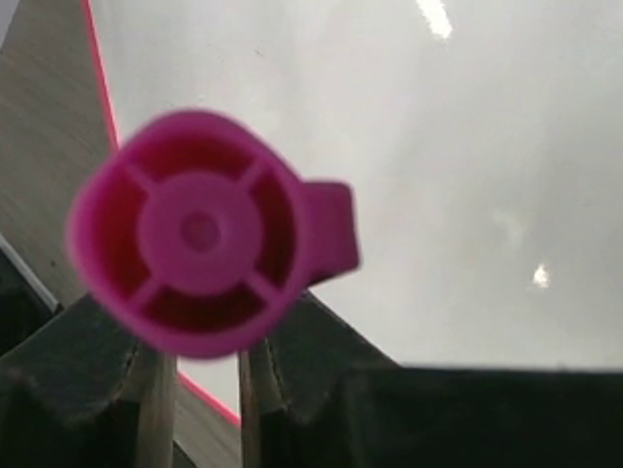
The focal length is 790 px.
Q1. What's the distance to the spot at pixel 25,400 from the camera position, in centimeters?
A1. 4.0 cm.

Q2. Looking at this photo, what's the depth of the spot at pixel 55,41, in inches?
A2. 26.8 in.

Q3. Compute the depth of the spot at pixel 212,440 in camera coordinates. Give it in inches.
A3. 19.0 in.

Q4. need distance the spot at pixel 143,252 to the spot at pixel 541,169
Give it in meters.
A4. 0.182 m.

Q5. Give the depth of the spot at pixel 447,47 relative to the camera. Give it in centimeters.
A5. 23.0 cm.

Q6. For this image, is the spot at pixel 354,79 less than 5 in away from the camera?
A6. No.

